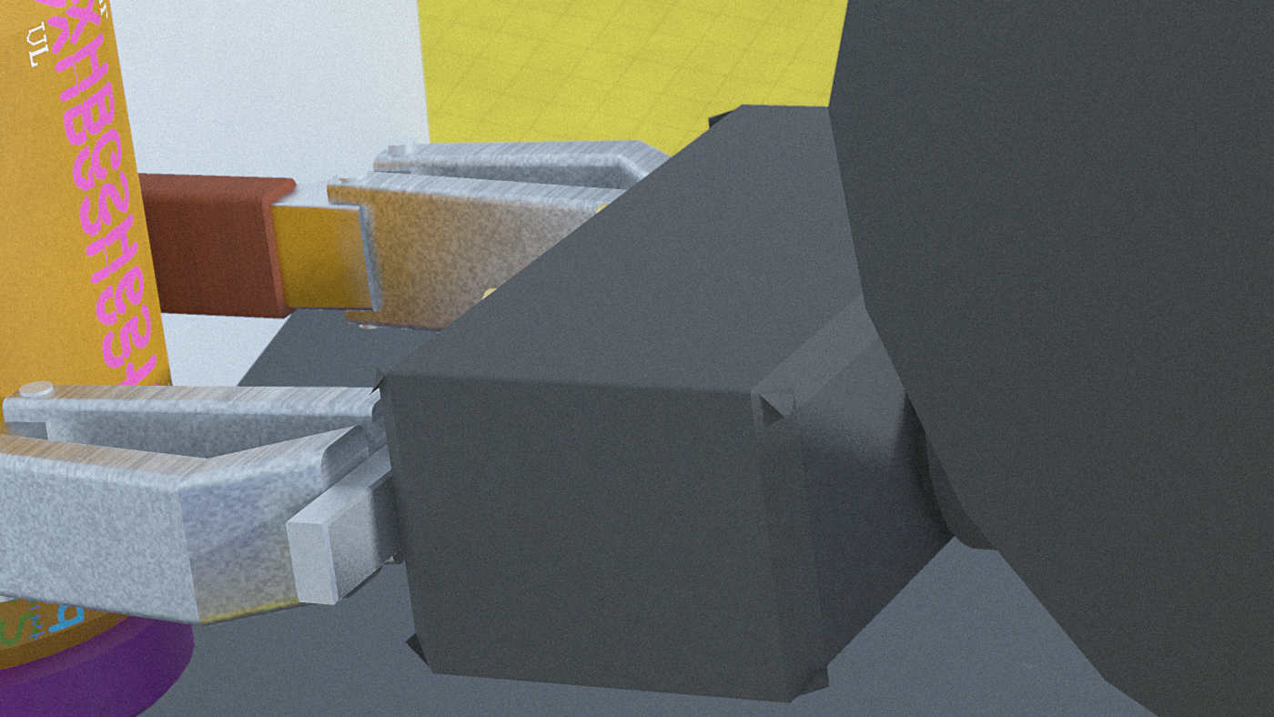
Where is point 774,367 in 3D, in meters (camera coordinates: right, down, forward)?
(0.017, 0.001, 0.604)

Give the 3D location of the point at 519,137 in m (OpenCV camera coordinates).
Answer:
(-0.063, -0.118, 2.661)

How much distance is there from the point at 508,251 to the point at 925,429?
283 millimetres

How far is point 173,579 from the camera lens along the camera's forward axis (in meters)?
0.629

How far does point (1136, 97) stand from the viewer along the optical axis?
0.392 meters

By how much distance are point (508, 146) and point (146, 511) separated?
0.425 feet

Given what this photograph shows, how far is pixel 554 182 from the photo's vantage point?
73.3cm

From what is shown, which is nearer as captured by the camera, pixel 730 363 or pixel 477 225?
pixel 730 363

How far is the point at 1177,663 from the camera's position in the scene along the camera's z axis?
42.2 centimetres

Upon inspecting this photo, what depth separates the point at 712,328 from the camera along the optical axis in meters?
0.620

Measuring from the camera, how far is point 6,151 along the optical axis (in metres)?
0.683

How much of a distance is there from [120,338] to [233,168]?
32.1cm

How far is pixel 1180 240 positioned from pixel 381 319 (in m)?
0.347

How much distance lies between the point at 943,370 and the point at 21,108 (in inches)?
10.96

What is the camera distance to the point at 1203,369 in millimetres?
401

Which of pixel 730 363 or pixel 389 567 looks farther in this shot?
pixel 389 567

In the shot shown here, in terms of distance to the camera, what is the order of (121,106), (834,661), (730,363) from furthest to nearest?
(834,661), (121,106), (730,363)

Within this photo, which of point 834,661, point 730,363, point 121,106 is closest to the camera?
point 730,363

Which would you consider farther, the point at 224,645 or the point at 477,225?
the point at 224,645

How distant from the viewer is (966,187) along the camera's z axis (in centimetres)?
41.6

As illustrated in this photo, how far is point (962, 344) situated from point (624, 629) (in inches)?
7.76

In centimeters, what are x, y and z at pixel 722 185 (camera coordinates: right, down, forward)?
(1.2, -2.4, 67.4)

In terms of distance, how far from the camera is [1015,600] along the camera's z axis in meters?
0.979
